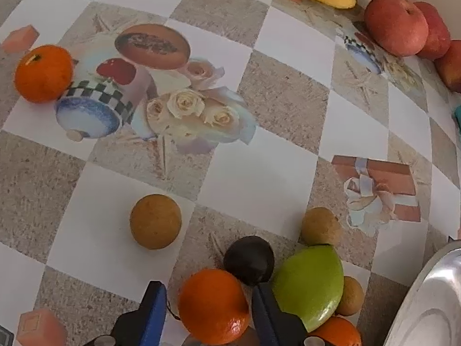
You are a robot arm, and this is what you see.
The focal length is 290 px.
To get the orange at column 213, row 305 sliding away from the green mango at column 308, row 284, which side of it do I hit, right or left, camera view? Answer: Right
Suppose the green mango slid a tiny bit right within the picture. Would its on-screen distance from the orange at column 213, row 305 grow? Answer: Yes
Which border of the image, left or right, is nearer to the brown fruit at column 351, row 300? Answer: Right
